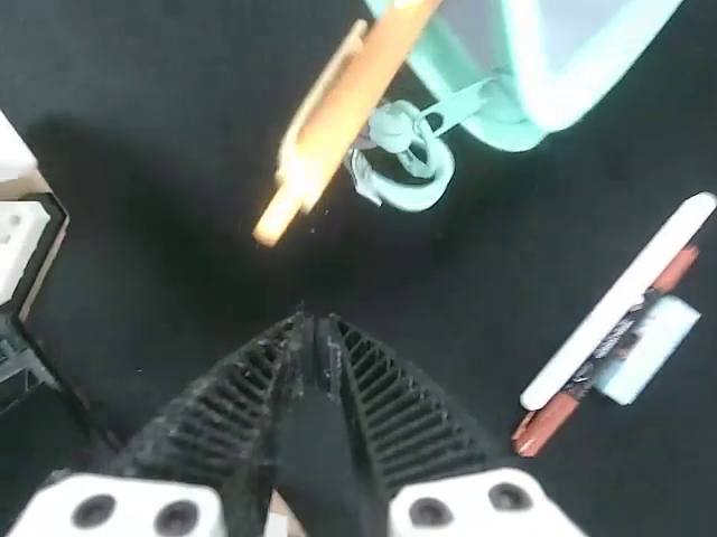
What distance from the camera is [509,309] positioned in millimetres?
269

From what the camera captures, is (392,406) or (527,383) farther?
(527,383)

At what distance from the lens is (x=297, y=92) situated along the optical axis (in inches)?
9.54

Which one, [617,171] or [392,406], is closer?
[392,406]

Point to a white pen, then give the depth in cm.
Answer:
[616,295], 26.5 cm

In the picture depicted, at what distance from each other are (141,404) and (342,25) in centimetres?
21.5

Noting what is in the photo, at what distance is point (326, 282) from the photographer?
26.1cm

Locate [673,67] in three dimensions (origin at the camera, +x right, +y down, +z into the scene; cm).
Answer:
(15.9, -9.6, 25.2)

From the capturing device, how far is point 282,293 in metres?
0.26

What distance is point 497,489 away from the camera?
7.9cm

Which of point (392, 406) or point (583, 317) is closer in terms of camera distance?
point (392, 406)

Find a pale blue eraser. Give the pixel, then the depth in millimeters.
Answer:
[652,341], 265 millimeters

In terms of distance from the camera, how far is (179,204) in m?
0.25

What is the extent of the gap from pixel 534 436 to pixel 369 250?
136mm

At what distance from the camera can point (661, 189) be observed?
0.864ft

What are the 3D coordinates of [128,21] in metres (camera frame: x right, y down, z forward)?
(-0.102, -0.109, 0.232)

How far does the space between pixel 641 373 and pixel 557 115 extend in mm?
193

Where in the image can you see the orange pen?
(331, 124)

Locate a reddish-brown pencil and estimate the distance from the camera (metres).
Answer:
(583, 386), 0.275 metres

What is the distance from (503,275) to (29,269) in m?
0.24

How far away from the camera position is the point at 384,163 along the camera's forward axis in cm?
24.9
